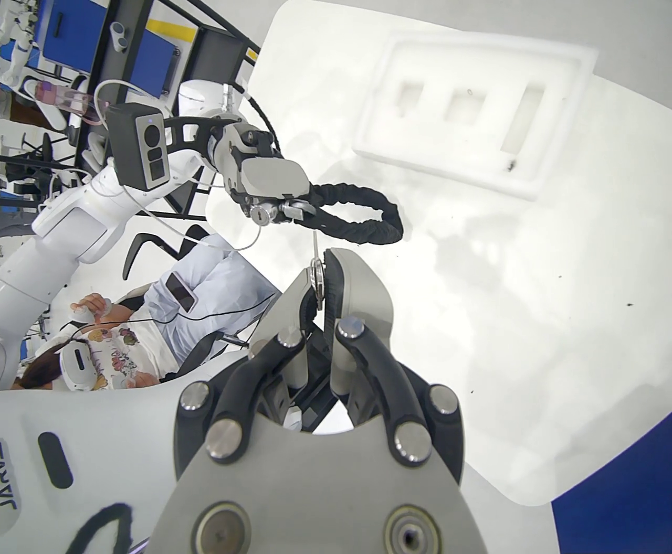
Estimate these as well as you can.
Say the depth of the point at column 518, row 66.
a) 86.3 cm
b) 19.6 cm
c) 52.7 cm
d) 32.2 cm
Answer: d
How much distance separates the camera from the keyhole at column 261, row 214?
a) 20.5 cm
b) 34.4 cm
c) 12.2 cm
Answer: a
Which lies at the greater depth: the point at column 344, row 181 or the point at column 94, row 394?
a) the point at column 94, row 394
b) the point at column 344, row 181
Answer: b
Please identify which of the point at column 416, row 168 and the point at column 237, row 264 is nearest the camera.
a) the point at column 237, row 264
b) the point at column 416, row 168
Answer: b
depth of the point at column 524, row 398
a) 162.7 cm
b) 339.6 cm
c) 78.0 cm
d) 37.4 cm
Answer: d
How far away from the viewer does the point at column 91, row 55 sit?
a) 125.9 cm
b) 72.7 cm
Answer: a
Give an estimate of the distance between the point at column 91, row 55 and the point at column 416, row 168.
a) 198.9 cm
b) 396.5 cm
c) 50.0 cm
d) 99.8 cm
Answer: a
